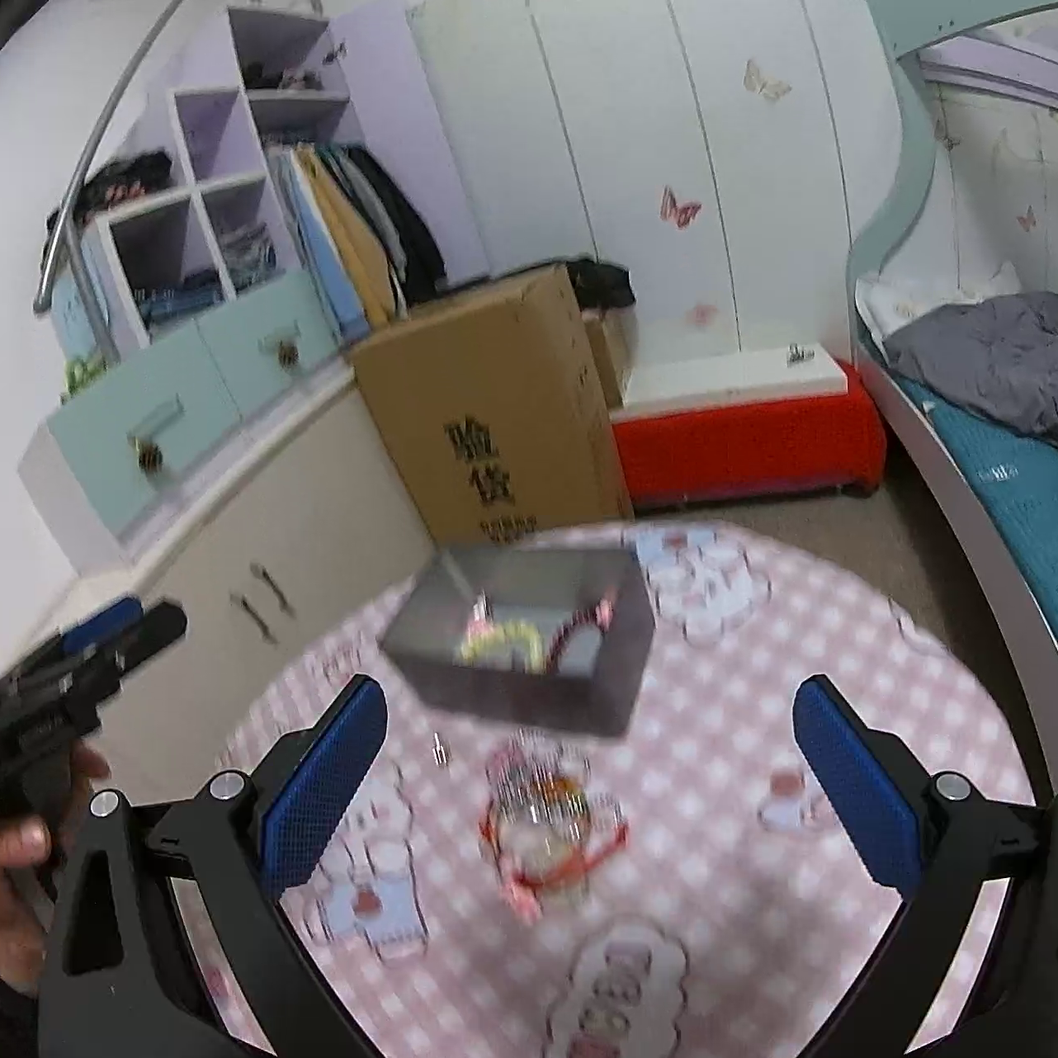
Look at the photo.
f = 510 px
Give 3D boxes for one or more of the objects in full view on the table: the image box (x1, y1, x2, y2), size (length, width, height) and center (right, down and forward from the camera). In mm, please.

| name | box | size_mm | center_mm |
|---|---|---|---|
| gray storage box | [380, 545, 654, 737] | [153, 101, 67] | [-6, 66, 306] |

